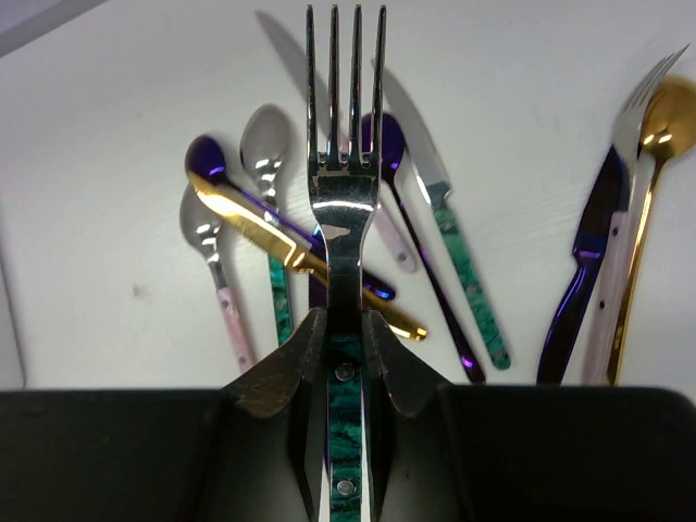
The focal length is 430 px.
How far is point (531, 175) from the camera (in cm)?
28.0
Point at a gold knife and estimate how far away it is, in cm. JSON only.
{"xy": [223, 201], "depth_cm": 32.7}
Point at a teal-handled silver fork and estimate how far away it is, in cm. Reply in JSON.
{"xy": [342, 179], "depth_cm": 13.4}
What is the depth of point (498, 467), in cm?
3.0
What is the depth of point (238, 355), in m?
0.33
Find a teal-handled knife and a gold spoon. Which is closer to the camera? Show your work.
Teal-handled knife: pixel (433, 182), depth ≈ 29.5 cm
Gold spoon: pixel (668, 135), depth ≈ 25.1 cm
Compare the depths: 25.1 < 29.5
Closer to the camera: gold spoon
